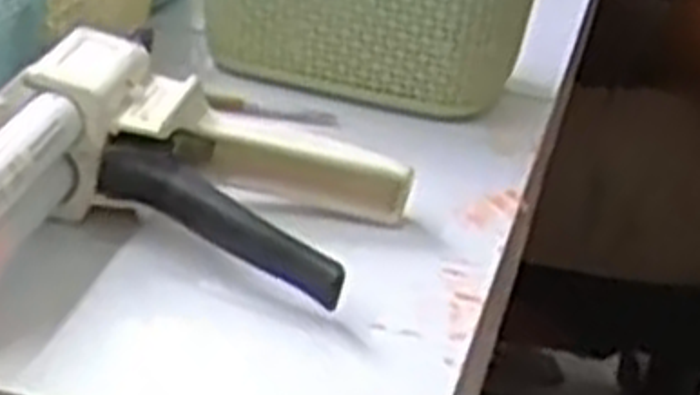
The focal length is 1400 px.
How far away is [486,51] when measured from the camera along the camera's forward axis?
0.65 m

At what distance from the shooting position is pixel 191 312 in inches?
18.92

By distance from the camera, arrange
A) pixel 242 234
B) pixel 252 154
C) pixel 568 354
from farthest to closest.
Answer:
pixel 568 354 → pixel 252 154 → pixel 242 234

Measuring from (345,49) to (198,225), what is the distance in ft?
0.61

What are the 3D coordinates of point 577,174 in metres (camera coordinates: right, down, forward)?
(0.199, -0.020, 1.238)

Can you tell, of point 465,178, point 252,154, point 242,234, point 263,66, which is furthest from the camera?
point 263,66

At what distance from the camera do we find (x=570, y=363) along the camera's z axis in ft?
6.13

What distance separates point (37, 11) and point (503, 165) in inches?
8.54

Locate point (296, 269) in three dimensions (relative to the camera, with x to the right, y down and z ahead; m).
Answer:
(-0.019, 0.025, 0.489)

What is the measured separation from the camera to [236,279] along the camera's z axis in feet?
1.63

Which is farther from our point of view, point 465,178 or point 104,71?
point 465,178

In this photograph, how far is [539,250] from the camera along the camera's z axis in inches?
51.57

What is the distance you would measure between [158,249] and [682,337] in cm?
91.3

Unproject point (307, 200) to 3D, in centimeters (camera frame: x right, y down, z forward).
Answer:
(-1.7, 0.1, 55.5)

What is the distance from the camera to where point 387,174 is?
21.54 inches

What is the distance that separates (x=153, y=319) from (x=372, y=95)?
0.23m

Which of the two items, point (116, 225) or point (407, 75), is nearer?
point (116, 225)

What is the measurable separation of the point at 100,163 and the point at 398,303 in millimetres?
120

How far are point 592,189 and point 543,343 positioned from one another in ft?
2.04

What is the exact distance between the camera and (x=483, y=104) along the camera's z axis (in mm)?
661

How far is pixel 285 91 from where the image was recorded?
0.69 meters

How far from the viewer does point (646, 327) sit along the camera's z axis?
1.37 m
